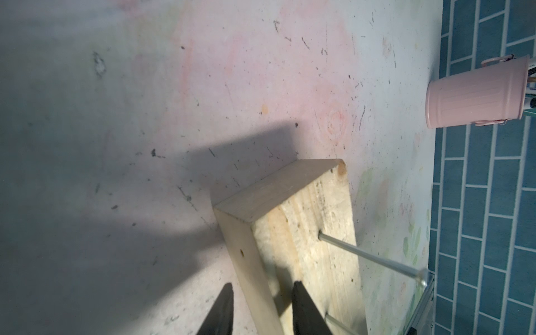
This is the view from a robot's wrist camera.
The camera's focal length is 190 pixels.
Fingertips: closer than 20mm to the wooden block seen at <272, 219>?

nope

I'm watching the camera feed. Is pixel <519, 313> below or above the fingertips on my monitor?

below

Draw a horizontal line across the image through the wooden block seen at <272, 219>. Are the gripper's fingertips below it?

yep

